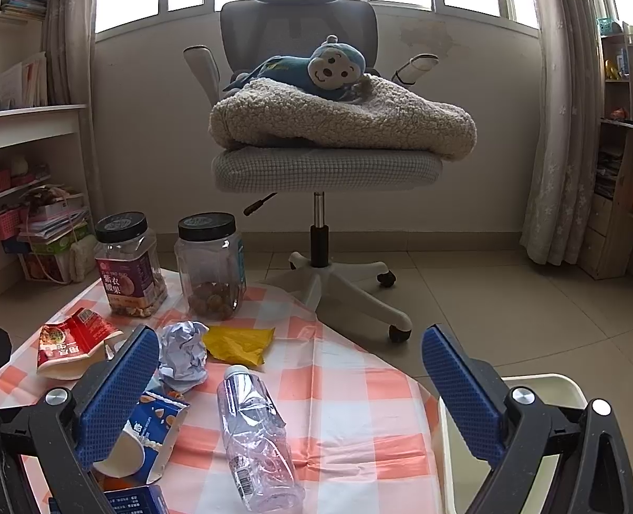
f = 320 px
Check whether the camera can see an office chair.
yes
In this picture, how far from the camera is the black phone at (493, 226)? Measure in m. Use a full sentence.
I can't see the black phone here.
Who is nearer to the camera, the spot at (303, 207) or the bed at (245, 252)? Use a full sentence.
This image doesn't seem to have a bed in it.
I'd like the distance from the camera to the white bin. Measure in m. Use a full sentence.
The white bin has a depth from the camera of 0.277 m.
